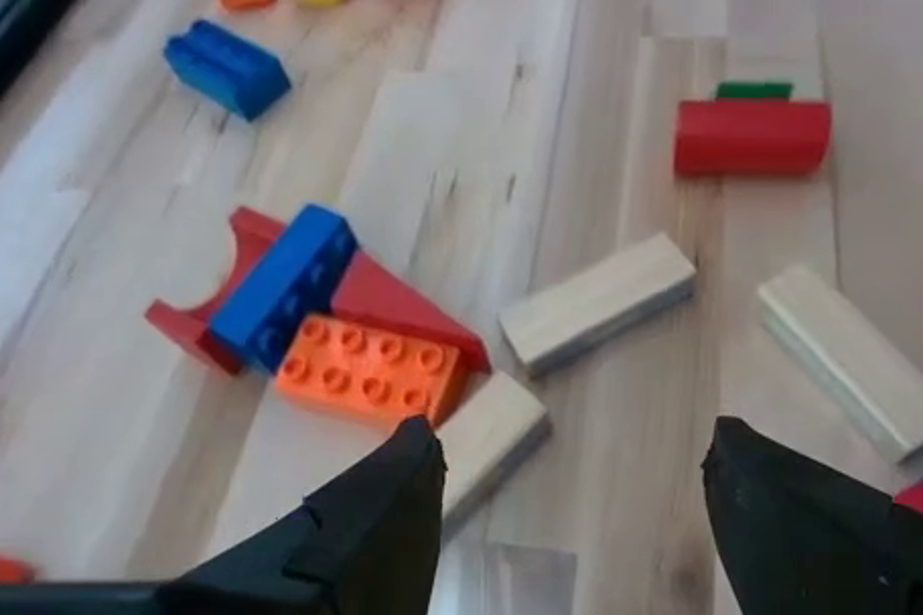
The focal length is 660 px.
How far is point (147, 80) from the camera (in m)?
0.373
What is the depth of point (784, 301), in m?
0.238
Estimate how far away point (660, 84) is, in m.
0.322
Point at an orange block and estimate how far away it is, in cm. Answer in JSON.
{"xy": [364, 372], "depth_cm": 24.0}
